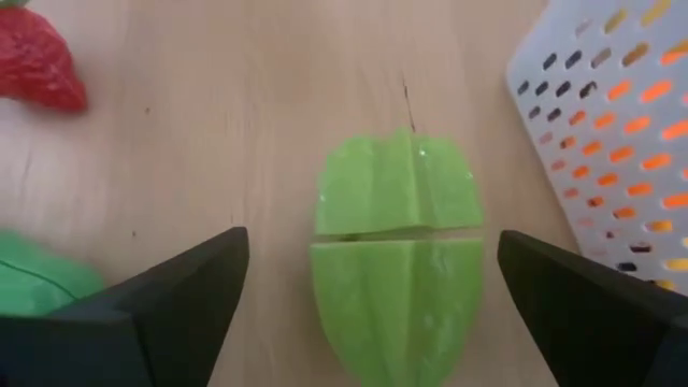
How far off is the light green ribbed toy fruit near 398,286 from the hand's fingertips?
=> Approx. 1.8 centimetres
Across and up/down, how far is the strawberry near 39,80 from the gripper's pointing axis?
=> 11.0 centimetres to the left, 5.0 centimetres up
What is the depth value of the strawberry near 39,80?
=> Approx. 11.3 centimetres
